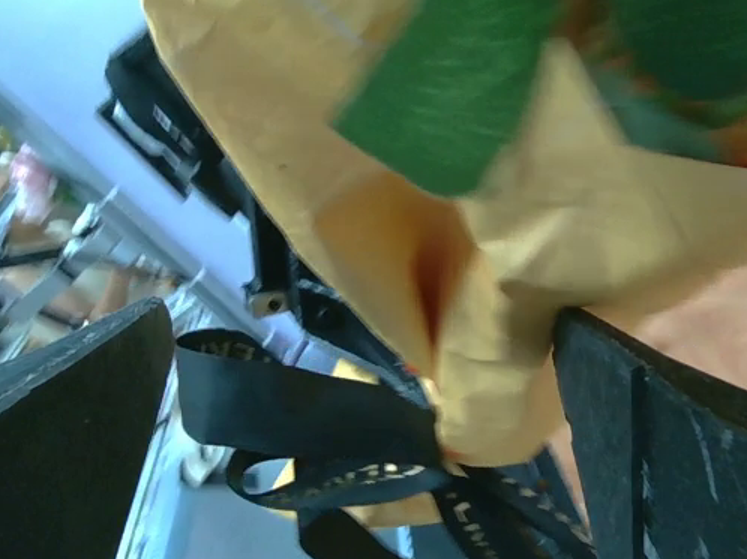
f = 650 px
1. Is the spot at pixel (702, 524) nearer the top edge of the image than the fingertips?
No.
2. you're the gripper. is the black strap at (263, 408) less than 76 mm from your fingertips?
Yes.
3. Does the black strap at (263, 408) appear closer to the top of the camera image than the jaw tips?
No.
